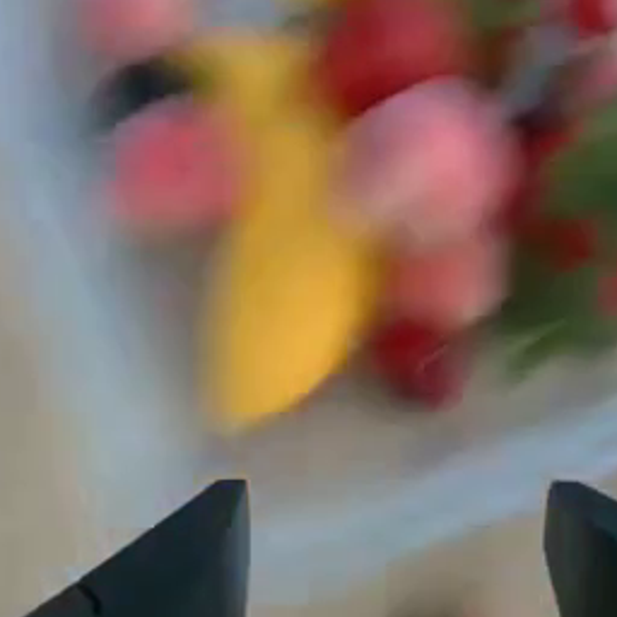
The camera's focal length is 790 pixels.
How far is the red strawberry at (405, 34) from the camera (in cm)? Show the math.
True size ≈ 3.2 cm
Endpoints: (316, 69), (458, 14)
Size in pixels = √((458 − 316)² + (69 − 14)²) = 152 px
Distance from the camera = focal length × true size / size in pixels = 790 × 3.2 / 152 = 16.6 cm
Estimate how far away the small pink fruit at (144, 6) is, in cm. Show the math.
True size ≈ 2.8 cm
Endpoints: (78, 6), (194, 6)
Size in pixels = 194 − 78 = 116 px
Distance from the camera = focal length × true size / size in pixels = 790 × 2.8 / 116 = 19.1 cm
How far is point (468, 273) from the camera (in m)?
0.166
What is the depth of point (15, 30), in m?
0.208
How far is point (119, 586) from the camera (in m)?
0.072
